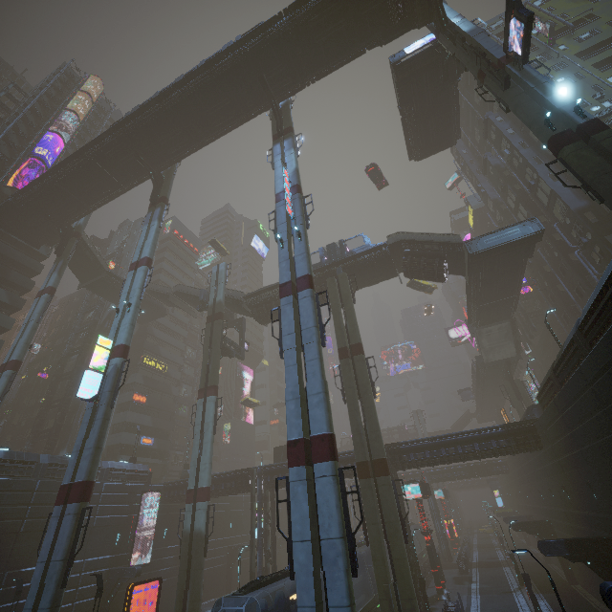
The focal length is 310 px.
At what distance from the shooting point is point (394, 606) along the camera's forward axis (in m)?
17.4

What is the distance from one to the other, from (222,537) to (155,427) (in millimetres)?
19014

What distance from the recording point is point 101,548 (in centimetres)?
2894

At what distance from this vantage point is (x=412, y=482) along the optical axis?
3347cm

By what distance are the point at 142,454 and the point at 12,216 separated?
36.4 metres

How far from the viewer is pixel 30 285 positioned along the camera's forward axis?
40.7 m

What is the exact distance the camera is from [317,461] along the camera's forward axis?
12.8 m

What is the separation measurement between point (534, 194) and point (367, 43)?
76.0ft

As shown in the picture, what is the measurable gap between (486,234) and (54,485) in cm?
4465

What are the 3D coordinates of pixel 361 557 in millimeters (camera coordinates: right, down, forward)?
(4322, 19393, 23641)

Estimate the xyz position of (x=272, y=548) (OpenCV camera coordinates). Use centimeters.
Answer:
(-341, 2434, 3072)

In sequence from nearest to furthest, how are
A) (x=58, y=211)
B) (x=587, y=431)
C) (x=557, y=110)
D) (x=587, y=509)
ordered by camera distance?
(x=587, y=431) < (x=557, y=110) < (x=587, y=509) < (x=58, y=211)

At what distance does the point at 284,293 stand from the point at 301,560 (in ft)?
40.7

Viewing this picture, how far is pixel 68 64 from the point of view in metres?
55.3

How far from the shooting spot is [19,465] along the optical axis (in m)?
25.6

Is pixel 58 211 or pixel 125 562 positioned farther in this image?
pixel 58 211

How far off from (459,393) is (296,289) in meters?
61.6

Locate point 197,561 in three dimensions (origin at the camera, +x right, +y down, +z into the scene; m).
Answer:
(-8.33, 19.63, 23.48)

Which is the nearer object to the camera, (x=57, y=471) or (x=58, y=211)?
(x=57, y=471)

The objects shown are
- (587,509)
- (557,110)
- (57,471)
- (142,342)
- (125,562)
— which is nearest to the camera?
(557,110)

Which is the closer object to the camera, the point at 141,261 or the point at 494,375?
the point at 141,261

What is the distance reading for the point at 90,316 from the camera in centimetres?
5228

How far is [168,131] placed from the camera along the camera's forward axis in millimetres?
31578
